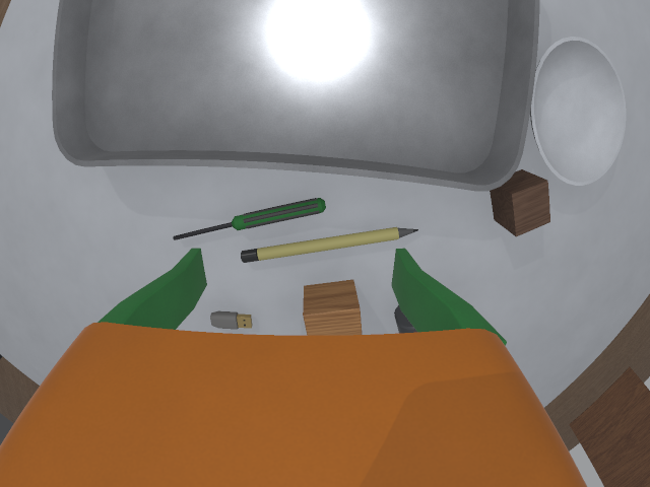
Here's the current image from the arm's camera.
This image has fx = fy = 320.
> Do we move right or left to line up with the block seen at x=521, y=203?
I'm going with right.
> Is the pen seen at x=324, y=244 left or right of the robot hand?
Right, that's it.
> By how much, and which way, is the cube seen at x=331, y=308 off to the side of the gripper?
Close to 2.0 cm right.
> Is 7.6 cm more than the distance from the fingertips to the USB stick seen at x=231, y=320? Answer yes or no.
no
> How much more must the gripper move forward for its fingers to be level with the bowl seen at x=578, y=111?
6.8 cm along the approach axis.
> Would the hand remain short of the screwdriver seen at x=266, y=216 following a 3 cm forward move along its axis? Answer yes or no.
yes
